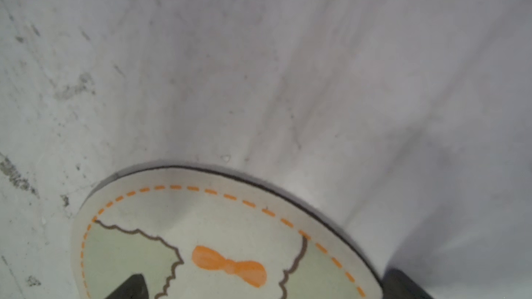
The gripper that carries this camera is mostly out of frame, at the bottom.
**Question:** What's the forward offset of the lamb coaster near (239, 292) from the fingertips along the tool axis, in centimetres?
**Answer:** 1.1cm

**Question:** Determine the lateral and vertical displacement of the end effector required to align it with the lamb coaster near (239, 292) in the end effector's frame. Give it in centimetres.
**Answer:** left by 1.2cm, down by 1.9cm

